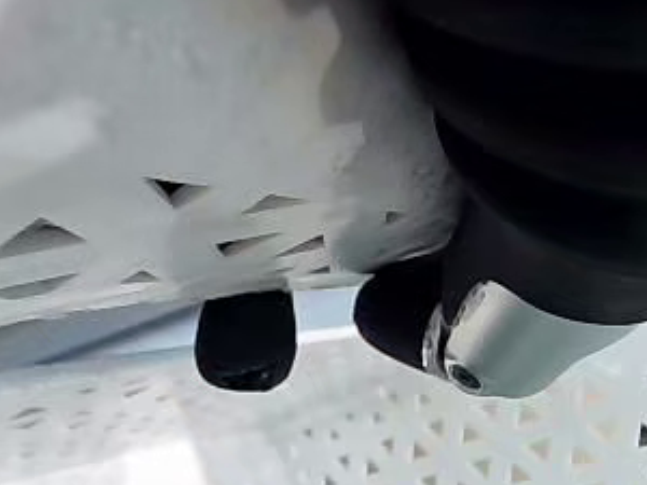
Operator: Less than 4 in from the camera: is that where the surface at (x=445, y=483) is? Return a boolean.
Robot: False
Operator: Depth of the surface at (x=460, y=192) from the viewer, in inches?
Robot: About 3.6 in
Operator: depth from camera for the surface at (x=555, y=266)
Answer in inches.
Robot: About 3.0 in
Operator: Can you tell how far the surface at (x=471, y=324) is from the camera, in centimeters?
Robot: About 9.5 cm
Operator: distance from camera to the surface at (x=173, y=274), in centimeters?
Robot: About 8.4 cm
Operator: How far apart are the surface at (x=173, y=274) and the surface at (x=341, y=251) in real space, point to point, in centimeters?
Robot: About 2.7 cm
